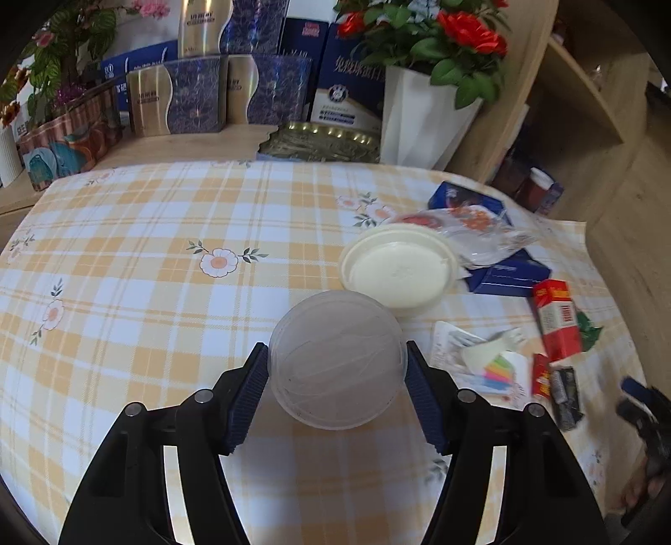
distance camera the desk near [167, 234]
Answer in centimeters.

Approximately 19.5 cm.

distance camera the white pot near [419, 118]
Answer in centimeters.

Approximately 32.1 cm.

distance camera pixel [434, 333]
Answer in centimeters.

Approximately 18.7 cm.

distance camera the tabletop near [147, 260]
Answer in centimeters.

Approximately 17.3 cm.

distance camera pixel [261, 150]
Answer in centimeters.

Approximately 36.9 cm.

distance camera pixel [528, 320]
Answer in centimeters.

Approximately 22.1 cm.

